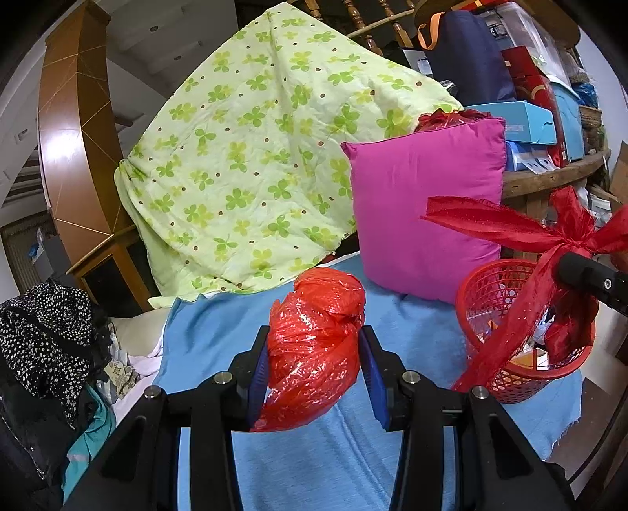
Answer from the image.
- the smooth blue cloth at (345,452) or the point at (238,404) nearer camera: the point at (238,404)
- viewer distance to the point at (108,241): 31.0 inches
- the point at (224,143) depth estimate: 37.2 inches
